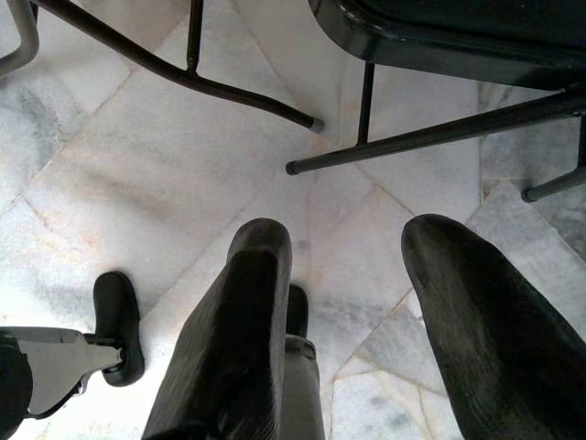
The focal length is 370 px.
The spot at (476, 67) vs the spot at (41, 276): is the first one nearer the camera?
Yes
The spot at (3, 95) vs the spot at (436, 284): is the first one nearer the camera?
No
